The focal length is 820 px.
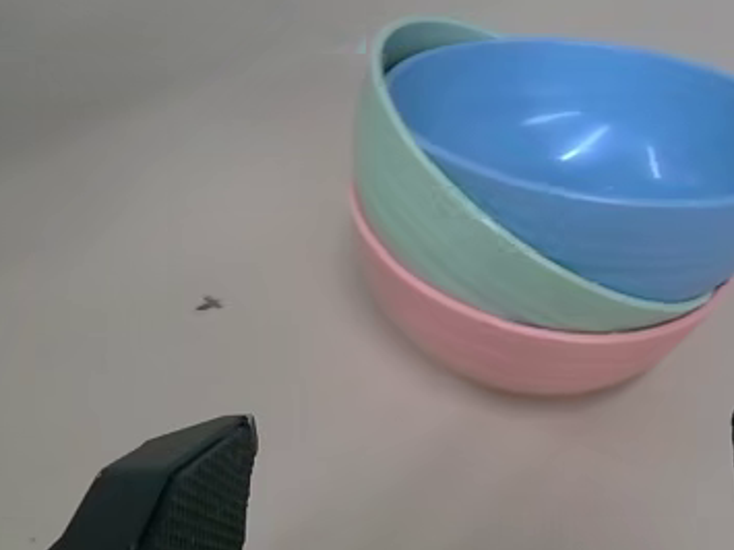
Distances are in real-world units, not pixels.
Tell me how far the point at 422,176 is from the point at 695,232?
0.244ft

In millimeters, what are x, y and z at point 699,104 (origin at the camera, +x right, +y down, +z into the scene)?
(121, -62, 294)

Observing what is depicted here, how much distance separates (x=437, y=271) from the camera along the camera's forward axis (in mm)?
235

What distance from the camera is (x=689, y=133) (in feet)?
0.973

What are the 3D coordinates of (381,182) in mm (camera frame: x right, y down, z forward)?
(5, -26, 240)

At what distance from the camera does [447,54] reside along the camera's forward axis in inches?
11.26

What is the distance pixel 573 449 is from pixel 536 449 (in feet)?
0.041

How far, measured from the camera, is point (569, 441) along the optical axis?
0.258 m

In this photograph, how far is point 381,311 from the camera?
0.967 feet

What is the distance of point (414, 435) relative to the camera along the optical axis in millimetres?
255

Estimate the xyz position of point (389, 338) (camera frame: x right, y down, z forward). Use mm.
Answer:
(8, 22, 286)

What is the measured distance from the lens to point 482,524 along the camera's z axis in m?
0.231

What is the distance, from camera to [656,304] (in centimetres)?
22.8

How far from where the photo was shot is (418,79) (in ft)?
0.909
